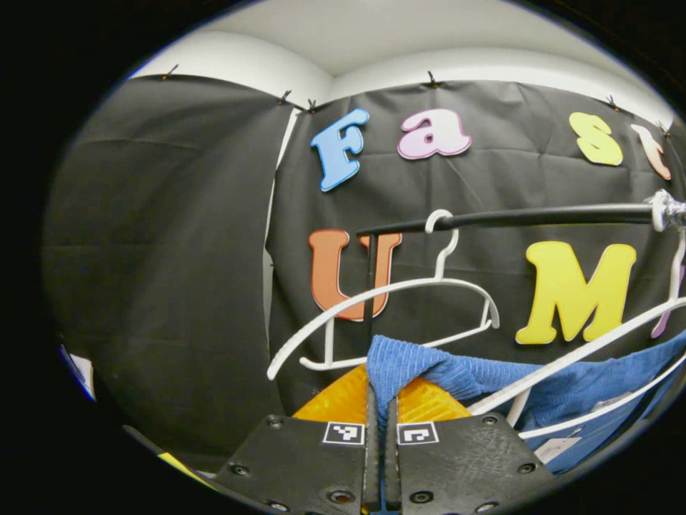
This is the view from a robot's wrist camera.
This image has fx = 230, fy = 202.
estimated depth of the blue cloth at (443, 373) ... 0.103 meters
estimated depth of the spot at (384, 367) ... 0.108 meters
estimated depth of the spot at (304, 124) ... 0.751 meters
estimated depth of the spot at (456, 226) ... 0.208 meters
estimated depth of the black rail at (542, 215) ... 0.121 meters
estimated depth of the spot at (334, 298) ... 0.623 meters
the spot at (467, 267) camera range ... 0.433 meters
